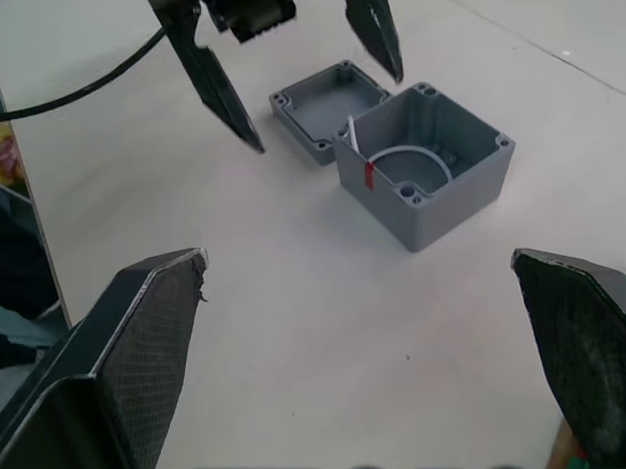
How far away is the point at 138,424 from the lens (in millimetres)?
69

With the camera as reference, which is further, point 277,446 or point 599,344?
point 277,446

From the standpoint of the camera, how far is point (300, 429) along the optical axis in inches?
8.48

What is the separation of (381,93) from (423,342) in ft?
0.608

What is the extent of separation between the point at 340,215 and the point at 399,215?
0.050 meters

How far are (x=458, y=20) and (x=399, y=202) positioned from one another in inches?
10.13

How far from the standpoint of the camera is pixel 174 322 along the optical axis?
84 mm

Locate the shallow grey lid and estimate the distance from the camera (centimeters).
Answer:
(327, 109), 34.7 centimeters

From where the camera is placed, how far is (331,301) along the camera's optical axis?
25.3 centimetres

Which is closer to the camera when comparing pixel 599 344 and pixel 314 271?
pixel 599 344

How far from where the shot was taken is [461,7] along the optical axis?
0.415 m

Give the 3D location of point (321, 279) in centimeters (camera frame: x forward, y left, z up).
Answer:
(26.2, -0.5, -2.6)

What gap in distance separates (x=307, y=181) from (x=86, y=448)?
0.258 metres

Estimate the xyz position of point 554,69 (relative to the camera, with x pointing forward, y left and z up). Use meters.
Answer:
(0.339, -0.186, 0.127)

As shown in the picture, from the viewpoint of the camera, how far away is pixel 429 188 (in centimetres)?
27.8

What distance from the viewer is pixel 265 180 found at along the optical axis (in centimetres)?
31.8

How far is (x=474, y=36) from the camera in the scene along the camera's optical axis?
1.258 feet
